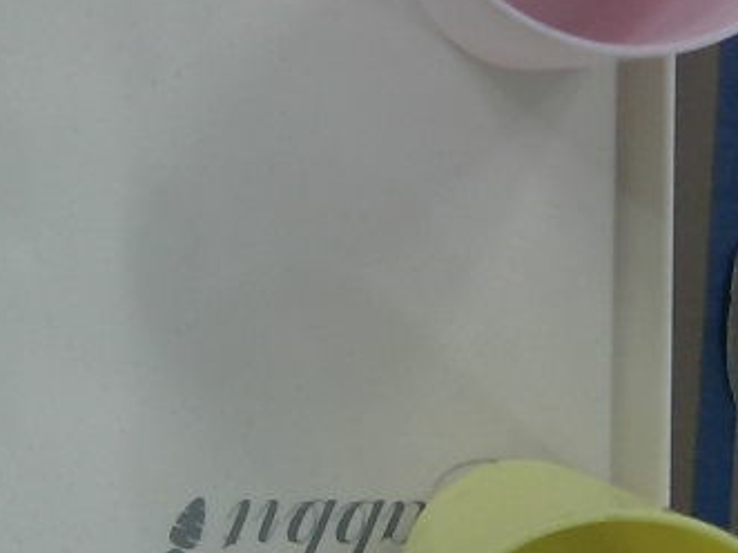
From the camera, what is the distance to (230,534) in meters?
0.252

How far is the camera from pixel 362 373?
25.2cm

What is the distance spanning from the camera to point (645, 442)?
0.255 metres

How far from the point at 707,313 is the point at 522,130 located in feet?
0.213

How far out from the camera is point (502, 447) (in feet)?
0.838

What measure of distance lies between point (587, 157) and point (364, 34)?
62mm

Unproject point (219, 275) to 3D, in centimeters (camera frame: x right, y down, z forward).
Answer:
(-3.6, 0.0, 24.9)

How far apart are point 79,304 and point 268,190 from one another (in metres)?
0.052

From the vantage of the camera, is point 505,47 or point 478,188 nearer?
point 505,47

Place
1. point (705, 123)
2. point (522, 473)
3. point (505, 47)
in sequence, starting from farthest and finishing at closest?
point (705, 123), point (522, 473), point (505, 47)

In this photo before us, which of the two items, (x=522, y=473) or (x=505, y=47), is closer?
(x=505, y=47)

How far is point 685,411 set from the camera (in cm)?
25.9

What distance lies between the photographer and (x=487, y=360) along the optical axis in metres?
0.254

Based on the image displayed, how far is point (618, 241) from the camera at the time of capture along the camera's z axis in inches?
10.01

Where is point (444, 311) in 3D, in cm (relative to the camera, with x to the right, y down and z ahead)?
(1.8, 0.8, 25.3)

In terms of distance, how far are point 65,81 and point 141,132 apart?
0.071ft

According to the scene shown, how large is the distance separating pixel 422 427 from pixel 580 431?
0.039m

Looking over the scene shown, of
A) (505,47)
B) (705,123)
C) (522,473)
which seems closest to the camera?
(505,47)

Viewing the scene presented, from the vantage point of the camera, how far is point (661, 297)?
25.2cm

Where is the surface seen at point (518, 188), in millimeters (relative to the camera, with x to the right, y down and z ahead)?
(37, -22, 252)

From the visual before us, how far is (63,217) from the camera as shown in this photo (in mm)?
247

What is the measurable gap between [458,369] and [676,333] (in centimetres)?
5.5

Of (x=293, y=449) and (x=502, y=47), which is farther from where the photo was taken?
(x=293, y=449)
